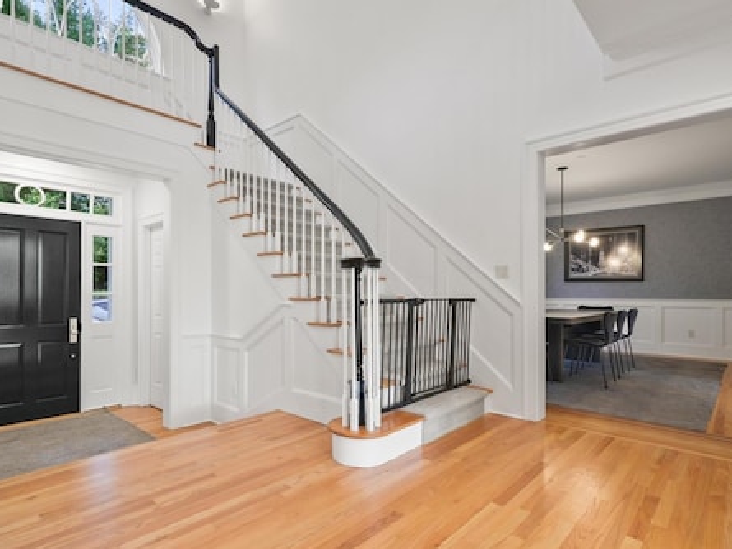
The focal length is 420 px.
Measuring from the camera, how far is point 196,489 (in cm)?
207

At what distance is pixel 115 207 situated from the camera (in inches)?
192

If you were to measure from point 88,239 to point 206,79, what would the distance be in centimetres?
254

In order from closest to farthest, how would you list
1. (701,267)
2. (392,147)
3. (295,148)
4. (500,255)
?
(500,255)
(392,147)
(295,148)
(701,267)

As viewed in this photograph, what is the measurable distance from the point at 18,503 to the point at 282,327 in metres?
2.05

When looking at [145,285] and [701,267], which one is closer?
[145,285]

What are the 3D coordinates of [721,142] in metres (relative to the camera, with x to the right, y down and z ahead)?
(4.10, -1.51, 5.38)

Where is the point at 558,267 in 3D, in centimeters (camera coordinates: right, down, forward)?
(376, -11, 877)

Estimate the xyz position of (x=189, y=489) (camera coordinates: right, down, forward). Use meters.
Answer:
(-0.91, 1.11, 2.07)

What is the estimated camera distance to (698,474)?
8.11 feet

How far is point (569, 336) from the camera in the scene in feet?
19.4

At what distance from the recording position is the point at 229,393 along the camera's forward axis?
4.02m

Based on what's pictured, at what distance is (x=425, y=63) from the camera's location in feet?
14.2

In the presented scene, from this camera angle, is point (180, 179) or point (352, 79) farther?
point (352, 79)

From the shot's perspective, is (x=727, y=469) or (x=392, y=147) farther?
(x=392, y=147)

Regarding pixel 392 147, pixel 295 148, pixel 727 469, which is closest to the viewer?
pixel 727 469

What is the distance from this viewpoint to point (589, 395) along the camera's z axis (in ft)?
14.3

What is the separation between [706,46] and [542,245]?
5.00ft

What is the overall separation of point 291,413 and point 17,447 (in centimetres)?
246

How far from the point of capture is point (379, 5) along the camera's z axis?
4739 millimetres

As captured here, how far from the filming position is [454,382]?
3.62 meters

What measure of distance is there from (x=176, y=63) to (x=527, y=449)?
575 centimetres

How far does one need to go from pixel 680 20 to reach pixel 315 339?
3.09 metres
